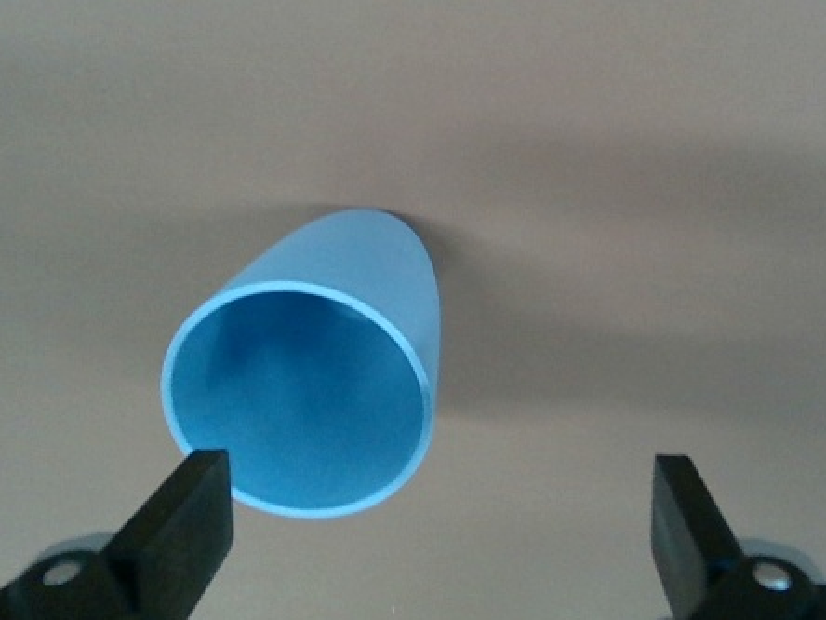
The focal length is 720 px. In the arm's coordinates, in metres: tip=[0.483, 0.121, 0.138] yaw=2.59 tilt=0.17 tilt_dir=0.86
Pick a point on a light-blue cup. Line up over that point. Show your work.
Light-blue cup: pixel (302, 373)
Spot straight below the gripper: (474, 256)
Offset right in the image ≈ -0.063 m
Offset up in the image ≈ -0.028 m
Image right, in the arm's axes = (cos(yaw), sin(yaw)) = (cos(2.59), sin(2.59)) = (-0.852, 0.524)
Image up, in the arm's axes = (-sin(yaw), cos(yaw)) = (-0.524, -0.852)
Move = offset right × image right + offset up × image up = -0.063 × (-0.852, 0.524) + (-0.028) × (-0.524, -0.852) = (0.068, -0.009) m
Target = tip + move = (0.483, 0.121) + (0.068, -0.009) = (0.551, 0.112) m
Length of the move = √(0.068² + (-0.009)²) = 0.069 m
Lined up to begin with (within 0.02 m)? 0.069 ≥ 0.02, so no
